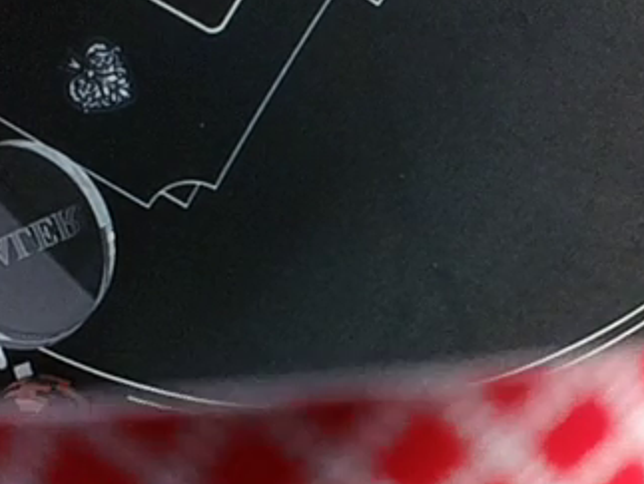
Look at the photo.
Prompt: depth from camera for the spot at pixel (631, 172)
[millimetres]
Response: Approximately 181 millimetres.

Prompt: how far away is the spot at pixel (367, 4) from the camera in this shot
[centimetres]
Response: Approximately 17.0 centimetres.

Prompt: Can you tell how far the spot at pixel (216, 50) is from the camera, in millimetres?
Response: Approximately 172 millimetres.

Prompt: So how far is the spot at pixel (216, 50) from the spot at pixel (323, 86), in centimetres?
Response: Approximately 3.0 centimetres.

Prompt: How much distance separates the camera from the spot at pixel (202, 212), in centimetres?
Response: Approximately 18.4 centimetres.

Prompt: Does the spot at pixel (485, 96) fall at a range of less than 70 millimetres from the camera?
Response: No.

